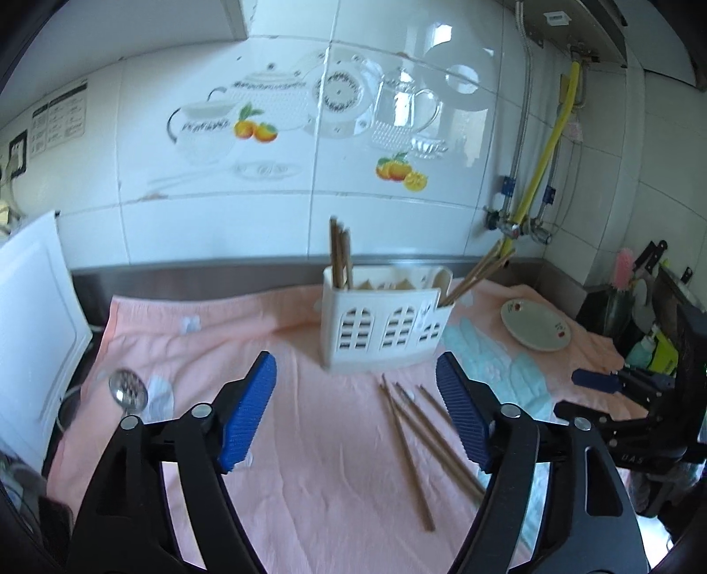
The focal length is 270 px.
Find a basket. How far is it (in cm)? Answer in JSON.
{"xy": [379, 330], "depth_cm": 36.1}
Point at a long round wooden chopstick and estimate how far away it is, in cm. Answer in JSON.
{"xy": [423, 503], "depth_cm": 22.3}
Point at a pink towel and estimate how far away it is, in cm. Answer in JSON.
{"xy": [325, 499], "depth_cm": 22.1}
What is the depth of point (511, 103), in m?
0.397
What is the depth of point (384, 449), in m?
0.285
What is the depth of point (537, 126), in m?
0.437
